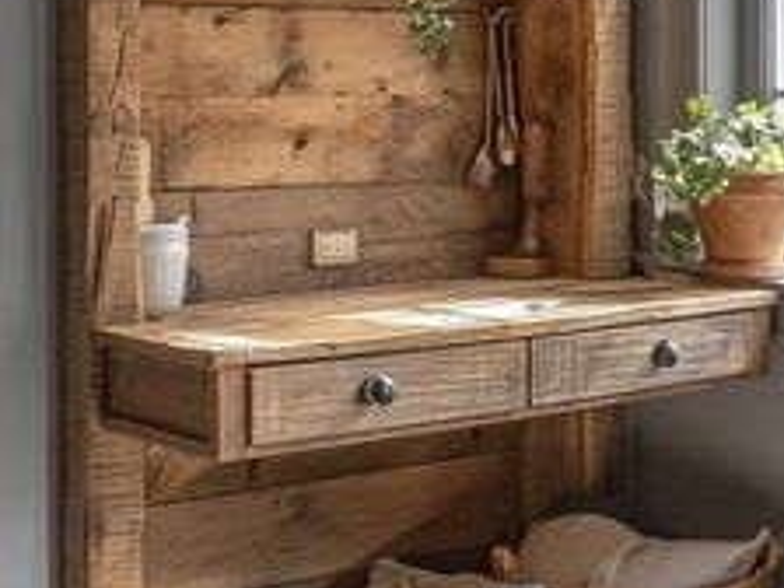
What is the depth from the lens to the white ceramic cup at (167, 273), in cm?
302.1
